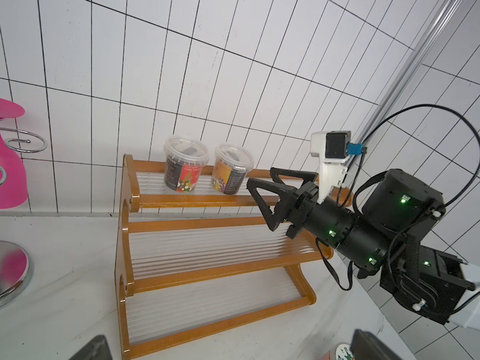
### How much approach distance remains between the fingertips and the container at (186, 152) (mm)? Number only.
294

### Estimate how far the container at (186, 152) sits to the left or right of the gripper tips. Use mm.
left by 59

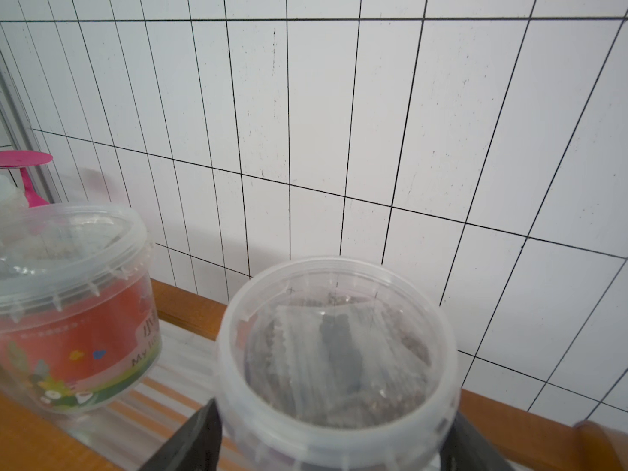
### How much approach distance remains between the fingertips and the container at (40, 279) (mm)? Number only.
19

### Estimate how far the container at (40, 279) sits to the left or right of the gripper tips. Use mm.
left by 96

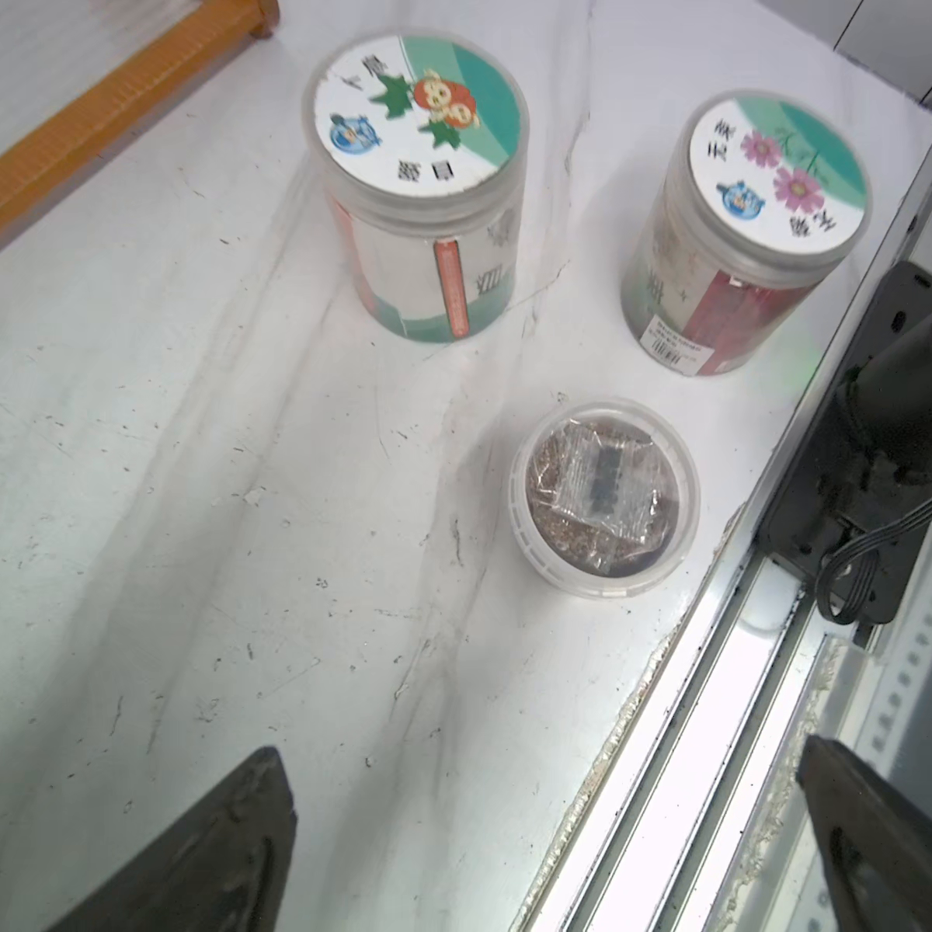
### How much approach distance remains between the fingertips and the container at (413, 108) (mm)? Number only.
154

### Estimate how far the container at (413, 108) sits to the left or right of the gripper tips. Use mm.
left by 43

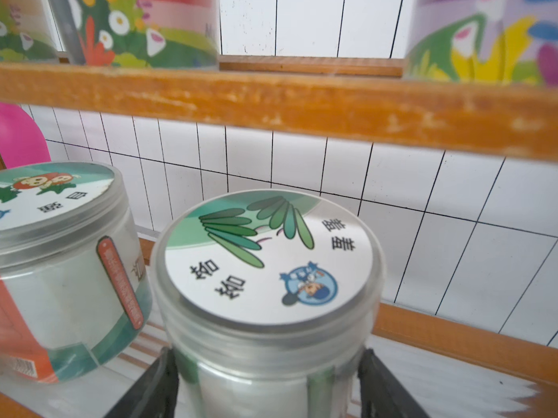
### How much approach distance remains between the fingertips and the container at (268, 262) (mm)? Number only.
14

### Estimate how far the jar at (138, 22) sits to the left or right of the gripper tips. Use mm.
left by 39

